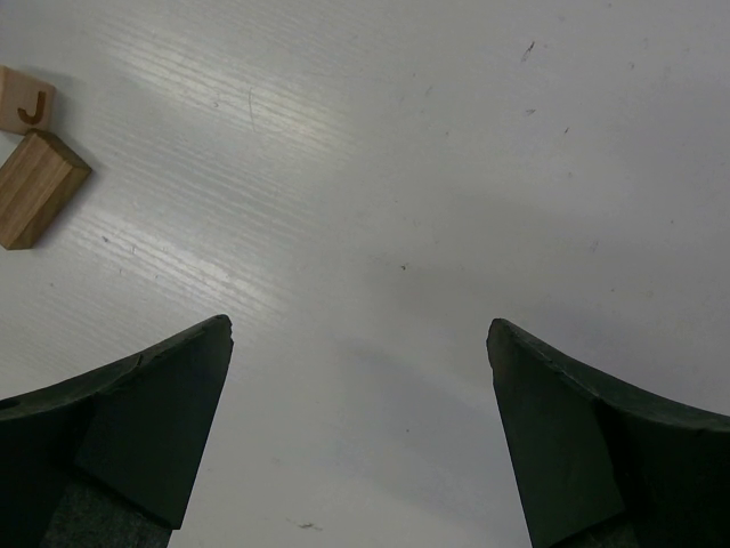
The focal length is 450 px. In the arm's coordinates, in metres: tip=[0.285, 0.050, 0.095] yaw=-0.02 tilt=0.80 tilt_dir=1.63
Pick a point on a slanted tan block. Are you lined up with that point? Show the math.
Slanted tan block: at (40, 188)
Going straight down, the gripper lands at: (379, 293)
Offset right in the image ≈ -0.174 m
Offset up in the image ≈ 0.055 m
Image right, in the arm's axes = (cos(yaw), sin(yaw)) = (cos(-0.02), sin(-0.02)) = (1.000, -0.020)
Image up, in the arm's axes = (-sin(yaw), cos(yaw)) = (0.020, 1.000)
Move = offset right × image right + offset up × image up = -0.174 × (1.000, -0.020) + 0.055 × (0.020, 1.000) = (-0.173, 0.058) m
Target = tip + move = (0.285, 0.050) + (-0.173, 0.058) = (0.112, 0.108) m
Distance to move = √((-0.173)² + 0.058²) = 0.182 m
Lined up (within 0.02 m)? 0.182 ≥ 0.02, so no
